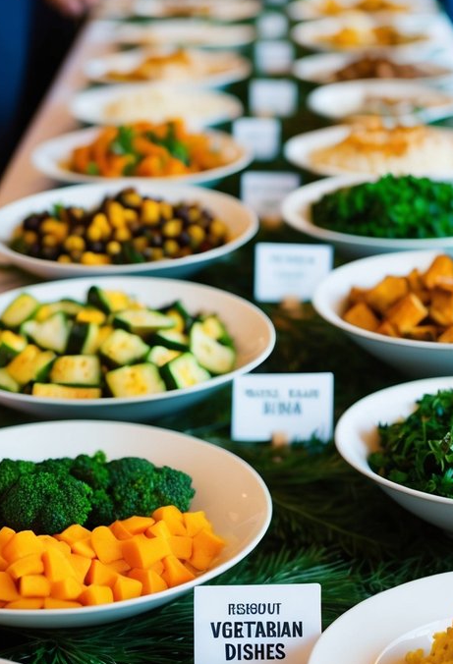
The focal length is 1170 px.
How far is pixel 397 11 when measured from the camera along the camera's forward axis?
2.96 m

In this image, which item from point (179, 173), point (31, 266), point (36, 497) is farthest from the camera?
point (179, 173)

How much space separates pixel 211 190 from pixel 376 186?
1.00ft

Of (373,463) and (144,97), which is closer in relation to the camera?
(373,463)

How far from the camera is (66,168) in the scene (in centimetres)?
189

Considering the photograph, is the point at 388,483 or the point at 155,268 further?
the point at 155,268

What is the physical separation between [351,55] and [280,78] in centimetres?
17

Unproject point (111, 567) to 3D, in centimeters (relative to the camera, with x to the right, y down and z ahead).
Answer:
(-9, 18, 90)

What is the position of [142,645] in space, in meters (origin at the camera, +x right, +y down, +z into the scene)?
(-0.06, 0.24, 0.89)

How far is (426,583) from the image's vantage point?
88 centimetres

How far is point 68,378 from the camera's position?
119 centimetres

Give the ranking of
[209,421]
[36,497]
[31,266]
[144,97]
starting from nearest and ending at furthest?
[36,497], [209,421], [31,266], [144,97]

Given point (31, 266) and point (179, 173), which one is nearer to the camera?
point (31, 266)

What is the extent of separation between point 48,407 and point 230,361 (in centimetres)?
21

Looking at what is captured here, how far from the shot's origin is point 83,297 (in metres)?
1.40

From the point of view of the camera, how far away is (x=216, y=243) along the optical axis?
61.0 inches

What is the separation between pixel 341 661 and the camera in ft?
2.65

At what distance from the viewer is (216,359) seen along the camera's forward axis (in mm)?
1243

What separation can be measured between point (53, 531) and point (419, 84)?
1639 millimetres

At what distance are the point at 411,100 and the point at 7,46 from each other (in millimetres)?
848

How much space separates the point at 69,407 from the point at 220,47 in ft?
5.64

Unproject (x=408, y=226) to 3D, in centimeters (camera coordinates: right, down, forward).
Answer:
(24, -14, 151)

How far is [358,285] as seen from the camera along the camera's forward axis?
141 centimetres
